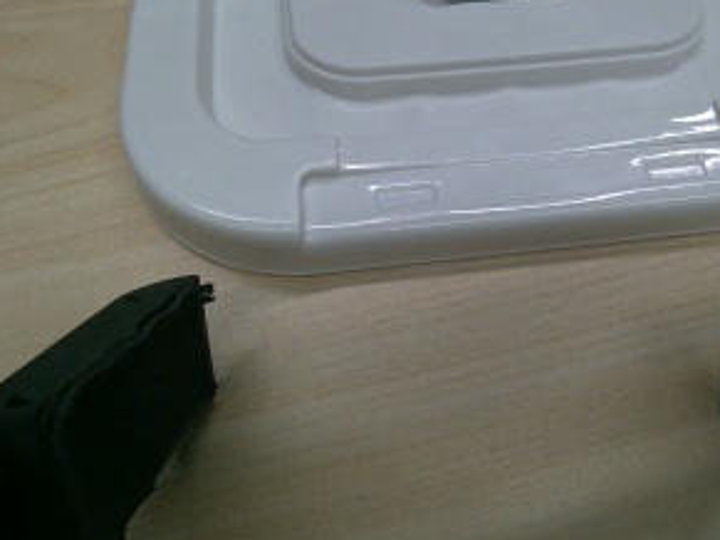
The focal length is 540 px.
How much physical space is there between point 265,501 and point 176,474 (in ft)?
0.05

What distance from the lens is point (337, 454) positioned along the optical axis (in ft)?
0.31

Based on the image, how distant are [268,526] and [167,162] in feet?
0.23

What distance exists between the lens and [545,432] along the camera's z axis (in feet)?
0.30

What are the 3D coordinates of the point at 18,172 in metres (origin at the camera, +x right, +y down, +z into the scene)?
(-0.076, -0.022, 0.129)

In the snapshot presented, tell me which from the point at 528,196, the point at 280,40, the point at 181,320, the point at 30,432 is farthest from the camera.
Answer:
the point at 280,40

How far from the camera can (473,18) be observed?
121 mm

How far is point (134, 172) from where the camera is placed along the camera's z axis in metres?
0.11

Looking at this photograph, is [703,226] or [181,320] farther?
[703,226]

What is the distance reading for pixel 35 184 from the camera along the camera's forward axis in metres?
0.13

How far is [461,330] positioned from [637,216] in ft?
0.13

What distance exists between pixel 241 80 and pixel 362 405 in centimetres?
7.8

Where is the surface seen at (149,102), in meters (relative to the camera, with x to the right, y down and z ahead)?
(-0.043, -0.035, 0.117)

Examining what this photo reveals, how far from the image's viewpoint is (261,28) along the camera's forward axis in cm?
13.2

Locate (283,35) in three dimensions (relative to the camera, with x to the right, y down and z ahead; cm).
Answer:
(-1.8, -5.5, 12.9)

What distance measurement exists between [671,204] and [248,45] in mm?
100

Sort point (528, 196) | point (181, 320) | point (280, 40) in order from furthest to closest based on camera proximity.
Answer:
point (280, 40) → point (528, 196) → point (181, 320)

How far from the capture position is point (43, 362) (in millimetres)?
65

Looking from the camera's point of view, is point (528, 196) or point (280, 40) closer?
point (528, 196)

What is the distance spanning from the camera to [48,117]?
13.6 cm

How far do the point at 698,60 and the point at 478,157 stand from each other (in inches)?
2.46

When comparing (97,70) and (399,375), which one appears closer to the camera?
(399,375)

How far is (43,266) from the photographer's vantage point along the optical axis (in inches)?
4.61
